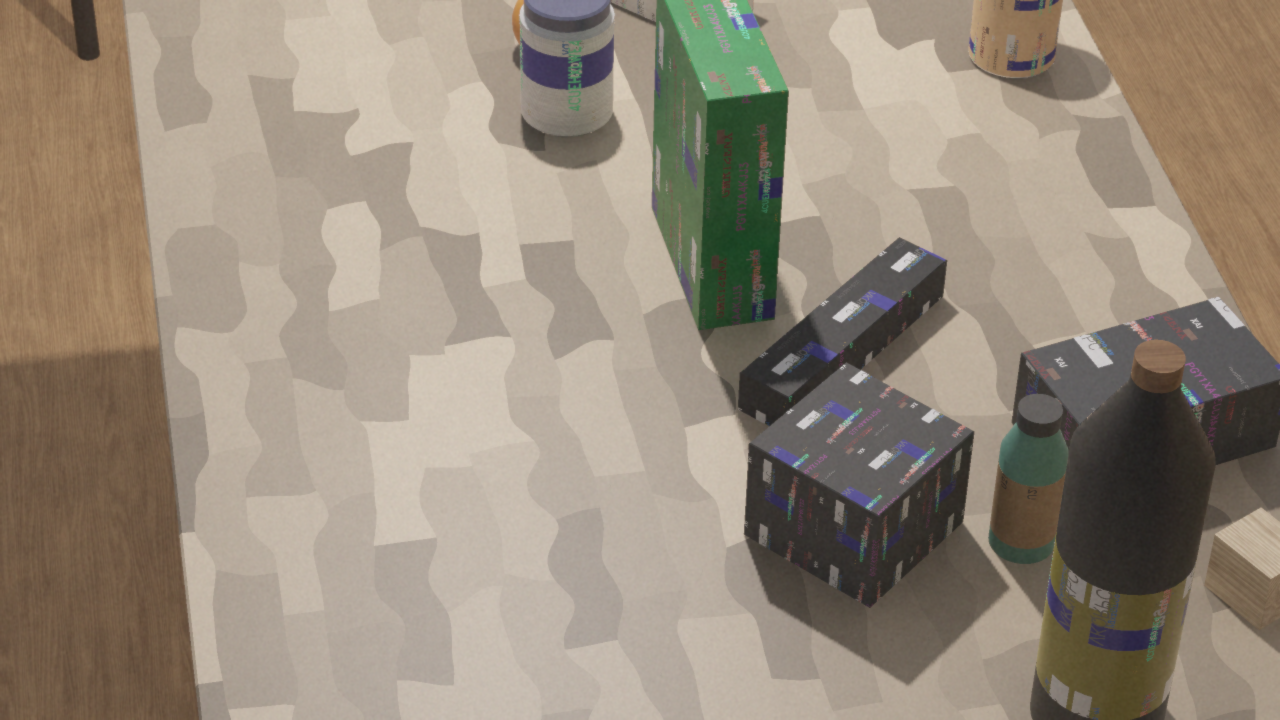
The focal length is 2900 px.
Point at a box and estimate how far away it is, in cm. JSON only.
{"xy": [719, 158], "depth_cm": 209.3}
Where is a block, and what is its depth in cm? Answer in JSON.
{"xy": [1248, 567], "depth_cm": 195.3}
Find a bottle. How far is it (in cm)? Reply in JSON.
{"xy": [1125, 549], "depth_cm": 175.3}
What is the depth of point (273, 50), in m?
2.465
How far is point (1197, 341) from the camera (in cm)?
209.1
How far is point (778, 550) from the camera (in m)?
2.014
